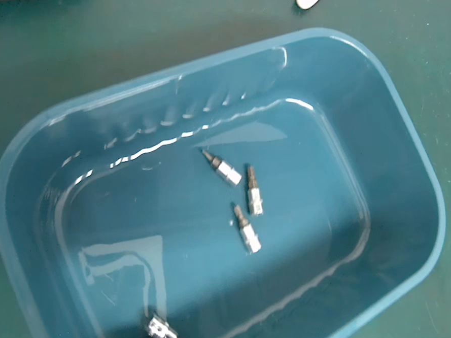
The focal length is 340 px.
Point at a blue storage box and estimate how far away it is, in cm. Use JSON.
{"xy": [115, 228], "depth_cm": 22.1}
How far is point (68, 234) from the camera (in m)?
0.212
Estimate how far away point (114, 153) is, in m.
0.223
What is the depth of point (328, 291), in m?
0.248
